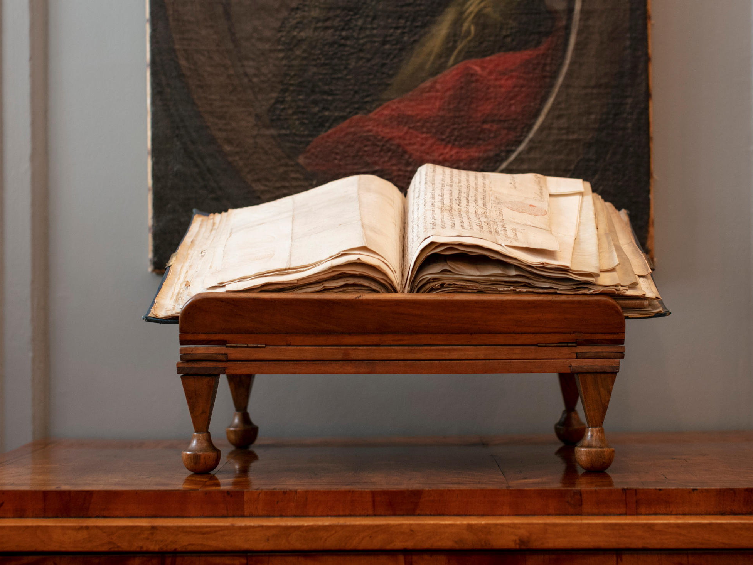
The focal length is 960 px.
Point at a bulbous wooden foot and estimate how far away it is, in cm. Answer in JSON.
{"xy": [595, 414], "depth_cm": 90.7}
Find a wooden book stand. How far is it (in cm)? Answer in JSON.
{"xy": [402, 348], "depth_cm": 89.2}
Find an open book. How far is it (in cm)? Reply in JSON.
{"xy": [417, 243], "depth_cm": 91.3}
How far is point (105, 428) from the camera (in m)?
1.27
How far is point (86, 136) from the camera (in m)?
1.29
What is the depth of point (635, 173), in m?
1.26
